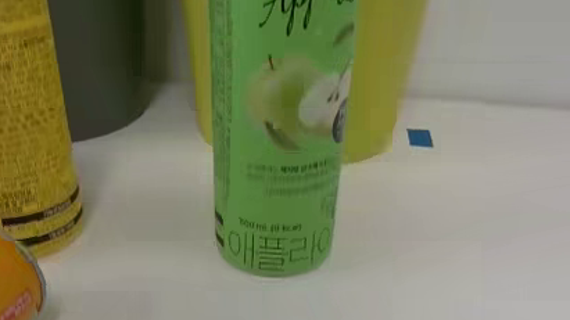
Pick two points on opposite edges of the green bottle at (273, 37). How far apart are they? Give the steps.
True size ≈ 6.0 cm
Edges: (210, 37), (355, 37)
Size in pixels = 355 − 210 = 145 px
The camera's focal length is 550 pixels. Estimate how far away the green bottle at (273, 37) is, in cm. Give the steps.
Depth = focal length × true size / size in pixels = 550 × 6.0 / 145 = 22.8 cm
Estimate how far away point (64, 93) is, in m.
0.381
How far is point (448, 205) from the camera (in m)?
0.350
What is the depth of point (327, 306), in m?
0.260
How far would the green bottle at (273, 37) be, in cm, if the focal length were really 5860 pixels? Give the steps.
Depth = focal length × true size / size in pixels = 5860 × 6.0 / 145 = 242.5 cm
